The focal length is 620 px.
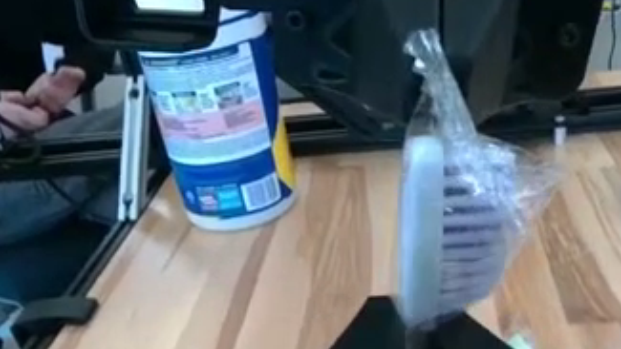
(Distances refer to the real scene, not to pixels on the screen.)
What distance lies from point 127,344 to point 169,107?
19.3 centimetres

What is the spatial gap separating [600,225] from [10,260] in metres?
1.14

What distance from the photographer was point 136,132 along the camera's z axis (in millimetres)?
649

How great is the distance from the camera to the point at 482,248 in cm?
9.3

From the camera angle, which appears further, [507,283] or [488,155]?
[507,283]

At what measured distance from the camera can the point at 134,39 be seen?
17.3cm

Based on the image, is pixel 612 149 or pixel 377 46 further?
pixel 612 149

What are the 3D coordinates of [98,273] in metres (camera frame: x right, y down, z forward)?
(-0.181, 0.086, 0.539)

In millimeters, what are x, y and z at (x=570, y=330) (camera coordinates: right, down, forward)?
(167, 101, 382)

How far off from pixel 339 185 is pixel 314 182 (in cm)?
3.0

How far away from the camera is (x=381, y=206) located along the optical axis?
56.2 cm

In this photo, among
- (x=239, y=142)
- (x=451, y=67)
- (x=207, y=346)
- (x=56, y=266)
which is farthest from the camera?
(x=56, y=266)

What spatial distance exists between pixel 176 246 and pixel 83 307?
101 millimetres

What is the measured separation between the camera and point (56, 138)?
0.80 metres

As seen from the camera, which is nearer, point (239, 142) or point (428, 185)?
point (428, 185)

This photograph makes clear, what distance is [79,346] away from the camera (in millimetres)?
452

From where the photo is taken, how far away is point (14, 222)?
4.142ft

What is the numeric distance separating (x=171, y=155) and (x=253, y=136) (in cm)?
7.8

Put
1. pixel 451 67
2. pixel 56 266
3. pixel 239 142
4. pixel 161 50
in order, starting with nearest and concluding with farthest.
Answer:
pixel 451 67 → pixel 161 50 → pixel 239 142 → pixel 56 266

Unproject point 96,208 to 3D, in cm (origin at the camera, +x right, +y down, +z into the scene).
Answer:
(-43.3, 7.2, 129.2)

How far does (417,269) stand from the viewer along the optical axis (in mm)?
90

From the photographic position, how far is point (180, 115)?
0.52 meters

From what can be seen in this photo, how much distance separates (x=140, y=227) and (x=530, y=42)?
512 mm
